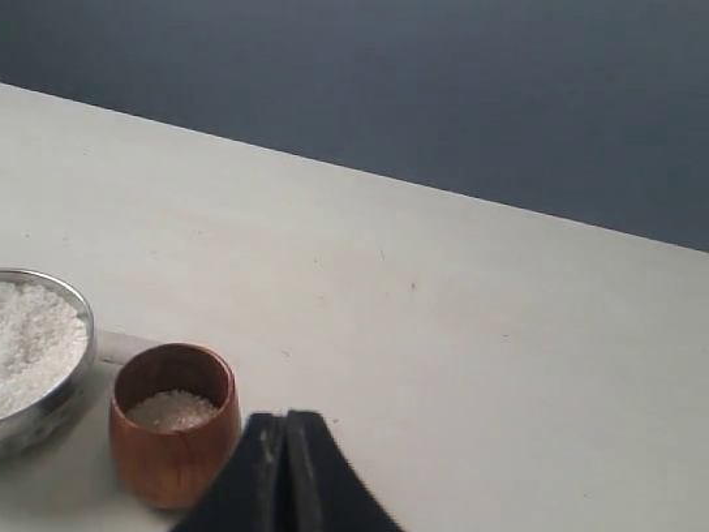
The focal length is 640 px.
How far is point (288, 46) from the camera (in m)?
0.966
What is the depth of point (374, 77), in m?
0.944
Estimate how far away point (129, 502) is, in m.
0.376
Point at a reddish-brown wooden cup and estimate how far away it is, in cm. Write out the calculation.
Position in the image: (166, 466)
Edges: (175, 344), (175, 507)
Size in pixels = 507 - 344 = 163 px
Physical size ≈ 8.9 cm
Distance = focal length · physical size / size in pixels = 640 · 8.9 / 163 = 34.9 cm
